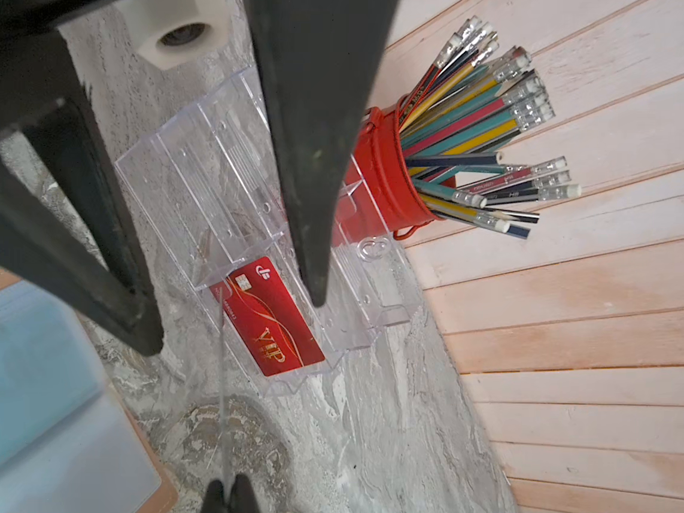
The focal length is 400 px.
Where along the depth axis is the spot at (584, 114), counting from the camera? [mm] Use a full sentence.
From the viewpoint of this photo, the spot at (584, 114) is 474 mm away.
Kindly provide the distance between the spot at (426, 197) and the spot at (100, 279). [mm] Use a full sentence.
Taking depth into account, the spot at (426, 197) and the spot at (100, 279) are 273 mm apart.
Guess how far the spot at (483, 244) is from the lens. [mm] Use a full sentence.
From the viewpoint of this photo, the spot at (483, 244) is 564 mm away.
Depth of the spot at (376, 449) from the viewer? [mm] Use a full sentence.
Judging by eye, the spot at (376, 449) is 419 mm from the camera.
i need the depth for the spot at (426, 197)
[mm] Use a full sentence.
From the viewpoint of this photo, the spot at (426, 197) is 324 mm away.
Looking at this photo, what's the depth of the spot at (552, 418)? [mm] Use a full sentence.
The distance between the lens and the spot at (552, 418) is 641 mm.
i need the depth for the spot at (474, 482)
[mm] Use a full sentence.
The depth of the spot at (474, 482) is 579 mm.
